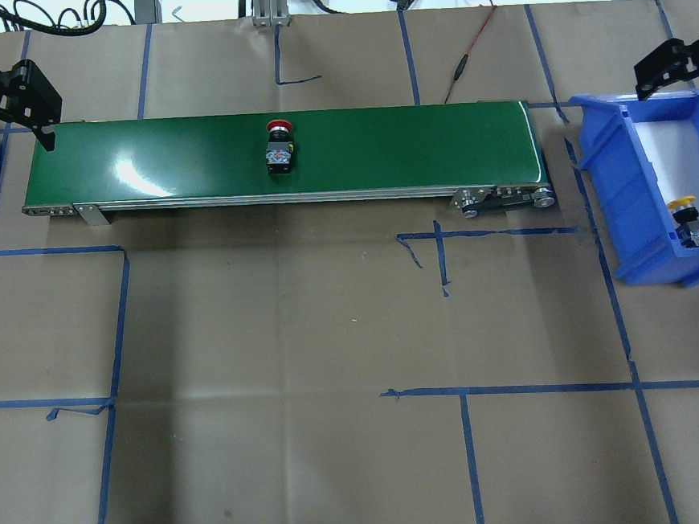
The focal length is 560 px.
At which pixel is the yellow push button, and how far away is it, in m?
(693, 232), 0.795 m
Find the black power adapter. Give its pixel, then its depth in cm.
(147, 4), 120.9 cm
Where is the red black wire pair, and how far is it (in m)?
(462, 63), 1.008 m
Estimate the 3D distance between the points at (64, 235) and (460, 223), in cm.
63.2
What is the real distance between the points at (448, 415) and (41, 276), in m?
0.641
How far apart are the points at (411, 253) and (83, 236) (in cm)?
52.2
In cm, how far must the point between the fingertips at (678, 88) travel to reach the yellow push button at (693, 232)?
23.5
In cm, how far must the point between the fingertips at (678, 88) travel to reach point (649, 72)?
9.8
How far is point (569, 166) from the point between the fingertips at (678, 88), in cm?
24.2
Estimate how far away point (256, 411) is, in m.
0.779
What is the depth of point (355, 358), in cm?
80.5
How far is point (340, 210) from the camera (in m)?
0.901
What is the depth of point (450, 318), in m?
0.822
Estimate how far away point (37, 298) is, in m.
0.868
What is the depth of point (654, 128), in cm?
89.7
